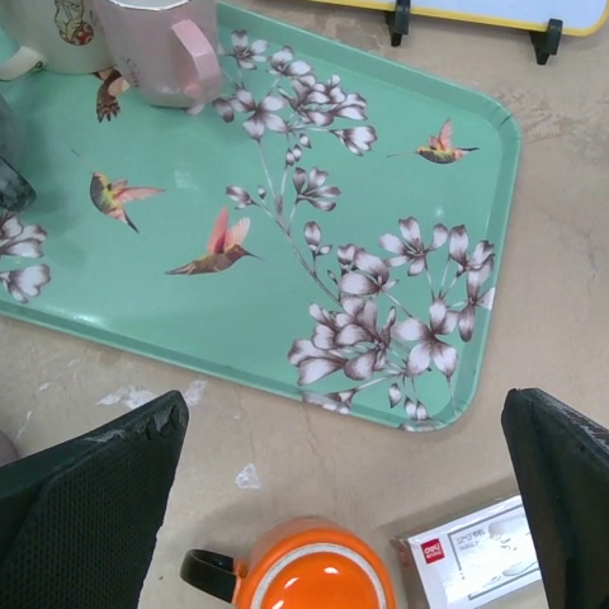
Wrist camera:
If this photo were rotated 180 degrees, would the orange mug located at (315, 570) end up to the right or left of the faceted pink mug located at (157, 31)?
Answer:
left
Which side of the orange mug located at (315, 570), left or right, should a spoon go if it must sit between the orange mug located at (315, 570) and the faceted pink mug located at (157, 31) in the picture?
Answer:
left
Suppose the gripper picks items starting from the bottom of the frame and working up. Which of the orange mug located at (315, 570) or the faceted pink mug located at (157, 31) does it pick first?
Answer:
the orange mug
